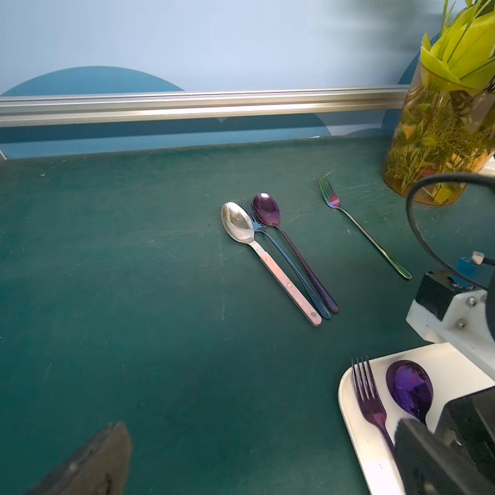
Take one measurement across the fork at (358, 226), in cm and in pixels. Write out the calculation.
Real size ≈ 20.7 cm
Opposite edges: (316, 178), (400, 275)
Apparent size = √((400 - 316)² + (275 - 178)²) = 128 px
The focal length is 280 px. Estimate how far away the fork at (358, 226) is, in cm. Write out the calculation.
Depth = focal length · real size / apparent size = 280 · 20.7 / 128 = 45.3 cm
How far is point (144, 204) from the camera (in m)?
0.42
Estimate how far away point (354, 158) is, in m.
0.53
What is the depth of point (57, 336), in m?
0.30
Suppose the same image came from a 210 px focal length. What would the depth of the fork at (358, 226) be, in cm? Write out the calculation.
Depth = focal length · real size / apparent size = 210 · 20.7 / 128 = 34.0 cm
